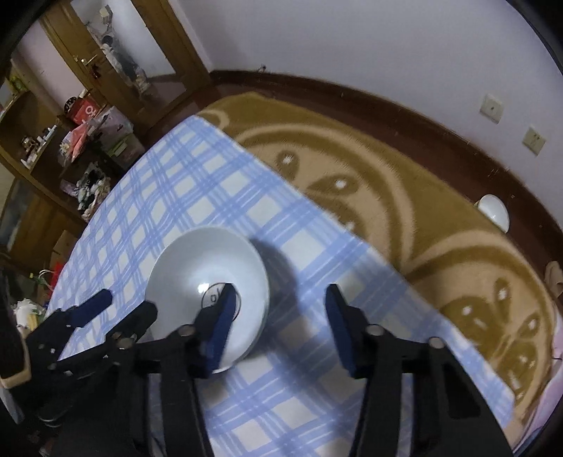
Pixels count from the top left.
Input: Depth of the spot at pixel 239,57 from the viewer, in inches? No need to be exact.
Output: roughly 46 inches
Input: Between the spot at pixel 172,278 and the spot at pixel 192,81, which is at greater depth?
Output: the spot at pixel 192,81
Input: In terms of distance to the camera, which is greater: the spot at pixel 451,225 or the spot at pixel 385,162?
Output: the spot at pixel 385,162
